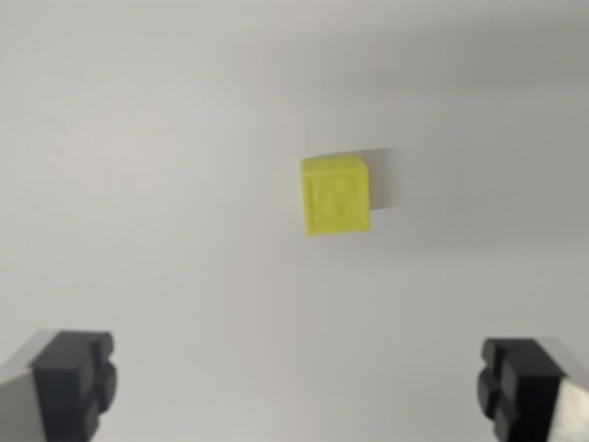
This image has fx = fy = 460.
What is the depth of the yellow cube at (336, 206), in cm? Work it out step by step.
Actual span ≈ 6.5 cm
Endpoints: (333, 158), (339, 232)
Apparent span = √((339 − 333)² + (232 − 158)²) = 74 px
Depth = focal length × actual span / apparent span = 460 × 6.5 / 74 = 40.4 cm
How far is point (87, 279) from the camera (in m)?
0.456
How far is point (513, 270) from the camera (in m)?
0.451
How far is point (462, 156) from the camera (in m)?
0.418
